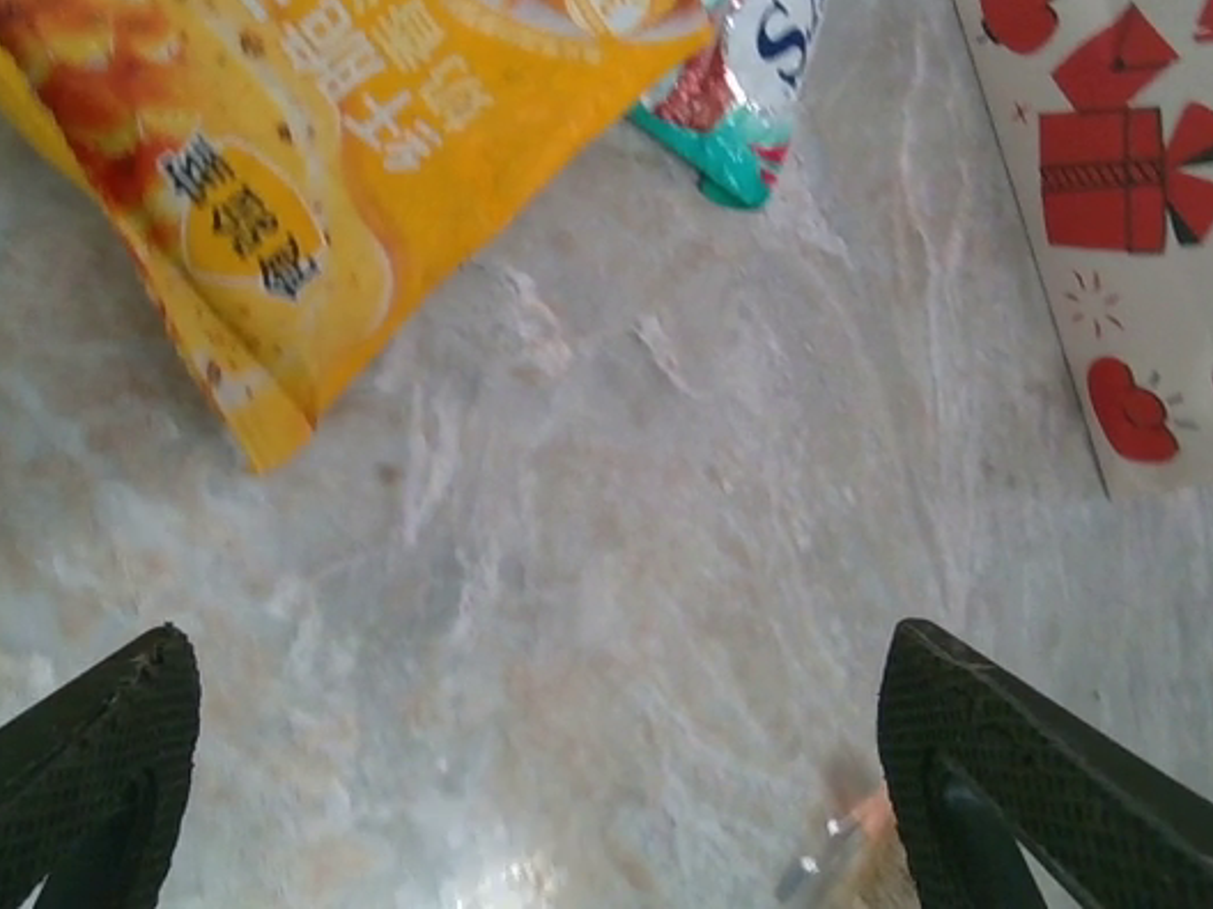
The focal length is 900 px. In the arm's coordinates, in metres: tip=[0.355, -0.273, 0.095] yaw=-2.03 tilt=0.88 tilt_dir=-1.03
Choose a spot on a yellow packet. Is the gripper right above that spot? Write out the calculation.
Yellow packet: at (272, 24)
Where the gripper would land: (282, 631)
Offset right in the image ≈ -0.016 m
Offset up in the image ≈ 0.109 m
Image right, in the arm's axes = (cos(yaw), sin(yaw)) = (cos(-2.03), sin(-2.03)) = (-0.443, -0.896)
Image up, in the arm's axes = (-sin(yaw), cos(yaw)) = (0.896, -0.443)
Move = offset right * image right + offset up * image up = -0.016 * (-0.443, -0.896) + 0.109 * (0.896, -0.443) = (0.105, -0.034) m
New position = tip + move = (0.355, -0.273) + (0.105, -0.034) = (0.460, -0.307) m
Distance to move = sqrt(0.105^2 + (-0.034)^2) = 0.110 m
Lined up (within 0.02 m)? 0.110 >= 0.02, so no
